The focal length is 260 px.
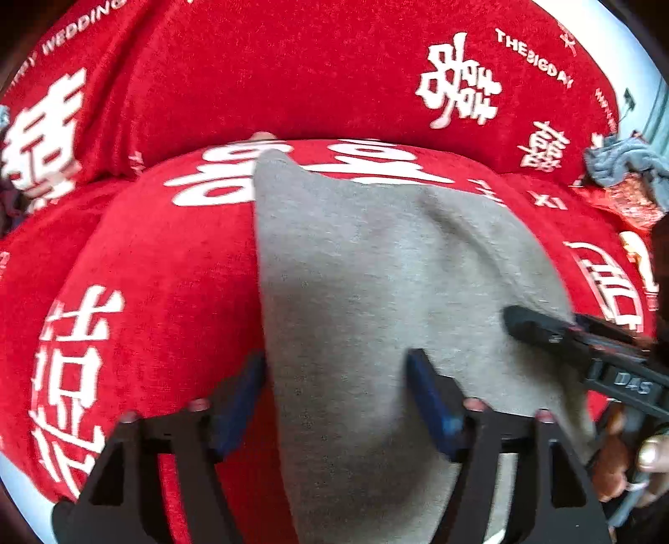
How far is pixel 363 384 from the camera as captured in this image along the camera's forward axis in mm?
105

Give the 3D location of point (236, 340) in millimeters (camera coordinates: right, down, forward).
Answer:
(-63, 35, 151)

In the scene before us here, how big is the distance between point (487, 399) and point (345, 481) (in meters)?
0.079

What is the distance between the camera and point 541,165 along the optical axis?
0.459 m

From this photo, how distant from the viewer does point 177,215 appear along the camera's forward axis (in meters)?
0.226

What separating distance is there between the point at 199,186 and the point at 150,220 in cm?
7.5

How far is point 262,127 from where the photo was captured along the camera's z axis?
34.8 centimetres

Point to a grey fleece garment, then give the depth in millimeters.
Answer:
(376, 272), 141 millimeters

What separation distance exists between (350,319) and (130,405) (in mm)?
156

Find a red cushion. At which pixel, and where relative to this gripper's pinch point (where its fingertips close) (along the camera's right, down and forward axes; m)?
[167,260], offset (-0.145, -0.056, 0.055)

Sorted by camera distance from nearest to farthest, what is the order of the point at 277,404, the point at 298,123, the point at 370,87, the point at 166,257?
the point at 277,404 → the point at 166,257 → the point at 370,87 → the point at 298,123

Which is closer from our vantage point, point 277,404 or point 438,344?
point 277,404

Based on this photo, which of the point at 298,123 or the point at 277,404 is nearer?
the point at 277,404

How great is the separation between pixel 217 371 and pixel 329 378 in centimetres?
7.8

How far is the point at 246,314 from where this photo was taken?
0.162 m

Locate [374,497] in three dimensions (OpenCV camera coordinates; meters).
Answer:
(0.015, 0.086, 0.078)

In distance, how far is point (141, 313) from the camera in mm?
153

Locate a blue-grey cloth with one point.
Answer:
(623, 163)

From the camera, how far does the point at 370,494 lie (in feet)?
0.260

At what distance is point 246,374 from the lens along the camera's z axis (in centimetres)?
9.3
